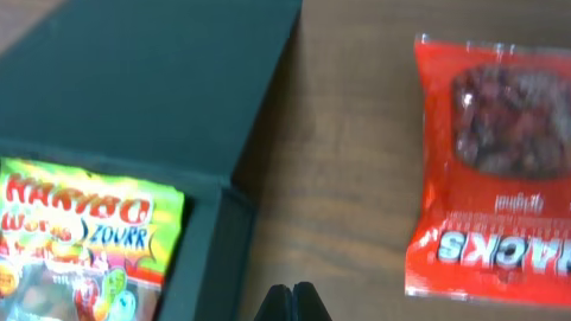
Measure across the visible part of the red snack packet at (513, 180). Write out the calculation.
Real size ≈ 16.3 cm
Edge pixels: (508, 301), (520, 49)
Size in pixels = √((520 - 508)² + (301 - 49)²) = 252 px
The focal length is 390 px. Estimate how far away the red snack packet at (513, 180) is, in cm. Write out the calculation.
Depth = focal length · real size / size in pixels = 390 · 16.3 / 252 = 25.2 cm
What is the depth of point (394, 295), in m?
0.250
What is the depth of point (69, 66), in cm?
26.3
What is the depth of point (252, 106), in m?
0.231
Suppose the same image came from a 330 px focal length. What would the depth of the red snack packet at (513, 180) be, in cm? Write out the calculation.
Depth = focal length · real size / size in pixels = 330 · 16.3 / 252 = 21.3 cm
